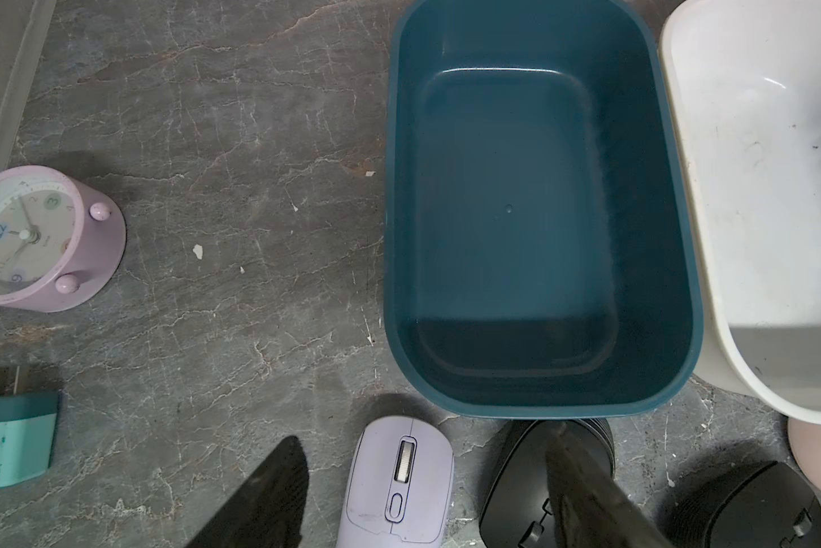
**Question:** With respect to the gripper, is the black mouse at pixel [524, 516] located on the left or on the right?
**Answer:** It's right for the black mouse at pixel [524, 516].

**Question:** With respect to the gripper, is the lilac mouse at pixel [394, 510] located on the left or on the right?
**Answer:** It's left for the lilac mouse at pixel [394, 510].

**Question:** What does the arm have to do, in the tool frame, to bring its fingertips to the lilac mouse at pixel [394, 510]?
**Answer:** The TCP reaches the lilac mouse at pixel [394, 510] after a tool-frame translation of 0.018 m left, 0.116 m down and 0.057 m forward.

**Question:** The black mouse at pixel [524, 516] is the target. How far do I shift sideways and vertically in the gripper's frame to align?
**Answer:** To line the gripper up with the black mouse at pixel [524, 516] in its own frame, it should move 0.052 m right and 0.128 m down.

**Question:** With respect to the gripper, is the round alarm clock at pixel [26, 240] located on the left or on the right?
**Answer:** It's left for the round alarm clock at pixel [26, 240].

